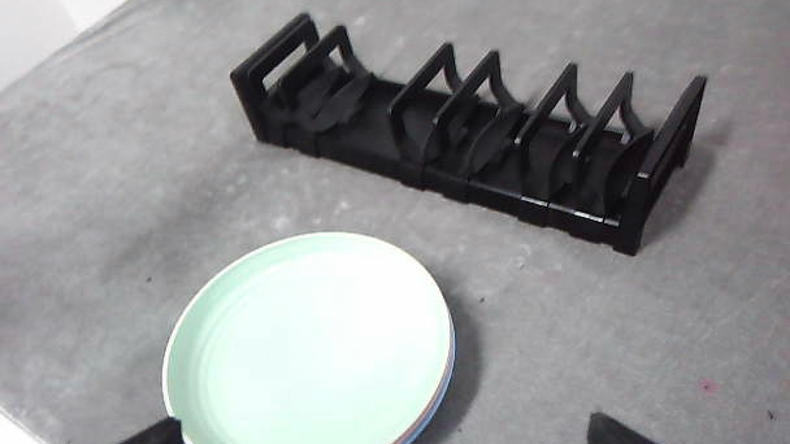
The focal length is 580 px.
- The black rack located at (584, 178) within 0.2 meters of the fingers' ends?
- nope
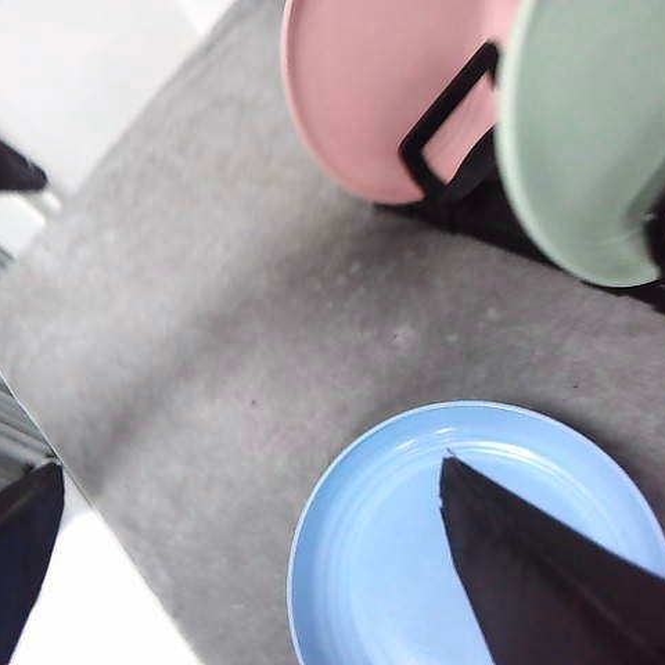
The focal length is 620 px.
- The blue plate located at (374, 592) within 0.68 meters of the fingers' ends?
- yep
